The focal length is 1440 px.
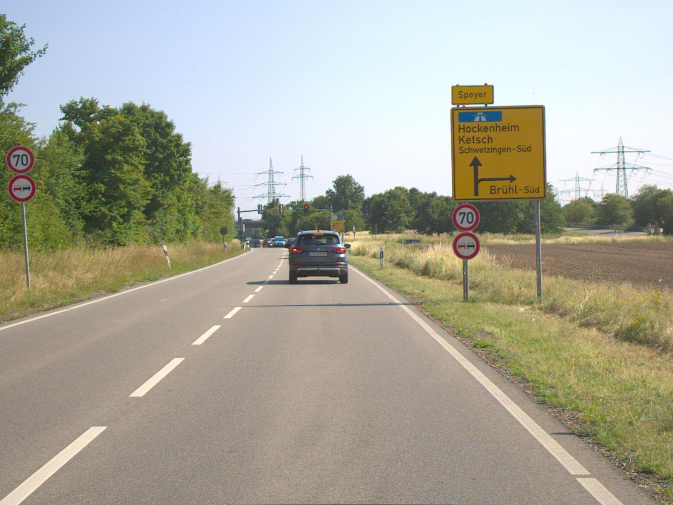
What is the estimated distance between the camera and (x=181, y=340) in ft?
64.8

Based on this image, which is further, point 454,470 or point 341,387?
point 341,387

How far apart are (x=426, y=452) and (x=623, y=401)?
333 cm

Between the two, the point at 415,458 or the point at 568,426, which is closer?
the point at 415,458

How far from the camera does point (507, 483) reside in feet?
28.5

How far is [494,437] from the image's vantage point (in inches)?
416

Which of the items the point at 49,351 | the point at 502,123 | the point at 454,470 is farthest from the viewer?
the point at 502,123

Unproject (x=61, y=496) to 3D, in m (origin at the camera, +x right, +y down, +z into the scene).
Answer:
(-1.56, 1.38, 8.21)

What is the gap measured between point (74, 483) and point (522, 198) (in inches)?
902

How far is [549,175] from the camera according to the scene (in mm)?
30619

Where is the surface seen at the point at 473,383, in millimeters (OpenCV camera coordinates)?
(1359, 1292, 14292)

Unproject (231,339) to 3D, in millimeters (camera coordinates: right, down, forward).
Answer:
(-1451, 1190, 19835)

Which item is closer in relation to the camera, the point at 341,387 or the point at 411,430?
the point at 411,430

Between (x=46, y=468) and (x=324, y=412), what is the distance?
3.34 meters

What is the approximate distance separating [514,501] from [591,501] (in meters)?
0.43

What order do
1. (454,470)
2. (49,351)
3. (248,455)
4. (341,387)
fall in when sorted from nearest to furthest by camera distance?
(454,470) < (248,455) < (341,387) < (49,351)

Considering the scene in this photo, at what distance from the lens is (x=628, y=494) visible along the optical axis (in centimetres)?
828

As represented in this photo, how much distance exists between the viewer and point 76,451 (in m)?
9.85

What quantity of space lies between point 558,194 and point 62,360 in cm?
1611

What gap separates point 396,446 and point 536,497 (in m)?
2.14

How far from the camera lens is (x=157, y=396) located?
43.3 ft

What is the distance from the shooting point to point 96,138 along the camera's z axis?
6474 centimetres

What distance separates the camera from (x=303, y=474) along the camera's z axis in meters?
9.01
